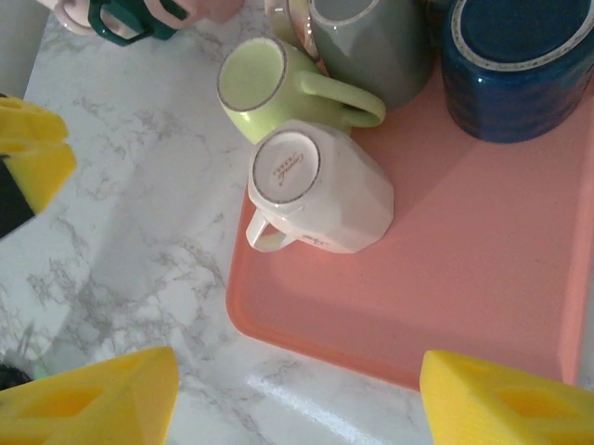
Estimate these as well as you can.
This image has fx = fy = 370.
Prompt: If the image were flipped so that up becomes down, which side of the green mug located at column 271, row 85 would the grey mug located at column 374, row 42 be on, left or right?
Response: right

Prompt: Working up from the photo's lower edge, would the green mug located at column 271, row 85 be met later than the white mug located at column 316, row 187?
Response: yes

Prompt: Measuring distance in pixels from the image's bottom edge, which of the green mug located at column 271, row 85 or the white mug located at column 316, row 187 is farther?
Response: the green mug

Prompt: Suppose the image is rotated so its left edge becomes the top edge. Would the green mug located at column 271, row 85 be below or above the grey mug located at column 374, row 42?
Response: above

